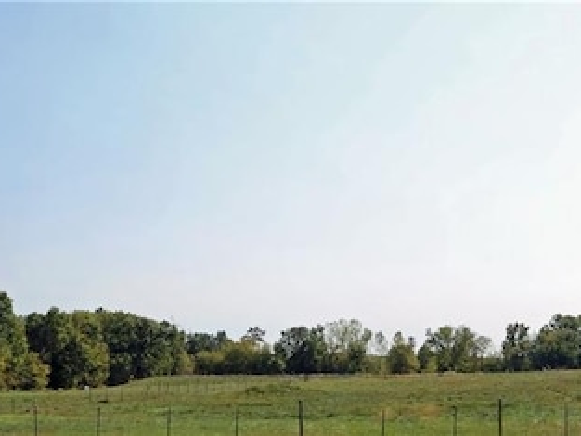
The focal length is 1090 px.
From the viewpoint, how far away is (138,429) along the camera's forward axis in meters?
47.4

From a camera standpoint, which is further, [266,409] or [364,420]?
[266,409]

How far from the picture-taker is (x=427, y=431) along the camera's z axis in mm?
46600

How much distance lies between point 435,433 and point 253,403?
26.4m

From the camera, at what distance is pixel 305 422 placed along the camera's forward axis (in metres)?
51.8

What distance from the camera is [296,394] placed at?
3145 inches

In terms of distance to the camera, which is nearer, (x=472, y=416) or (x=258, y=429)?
(x=258, y=429)

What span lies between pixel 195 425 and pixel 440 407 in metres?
17.8

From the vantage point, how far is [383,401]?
227ft

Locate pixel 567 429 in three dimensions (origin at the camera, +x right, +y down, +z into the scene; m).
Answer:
(10.93, 8.38, 43.75)

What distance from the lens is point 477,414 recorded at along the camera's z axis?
5660 centimetres

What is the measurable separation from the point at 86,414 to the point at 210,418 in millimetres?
9569

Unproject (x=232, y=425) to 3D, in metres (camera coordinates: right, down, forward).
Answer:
(-2.65, 9.56, 49.96)

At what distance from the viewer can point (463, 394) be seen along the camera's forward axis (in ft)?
246

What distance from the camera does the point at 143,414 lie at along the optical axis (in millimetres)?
60645

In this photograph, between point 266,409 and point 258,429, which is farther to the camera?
point 266,409

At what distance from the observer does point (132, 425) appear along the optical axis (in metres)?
50.2

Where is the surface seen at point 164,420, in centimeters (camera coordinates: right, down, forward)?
(-648, 1039, 5557)

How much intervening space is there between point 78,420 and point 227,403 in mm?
15643

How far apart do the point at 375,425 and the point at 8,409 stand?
110 feet

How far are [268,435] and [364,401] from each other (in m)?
27.3
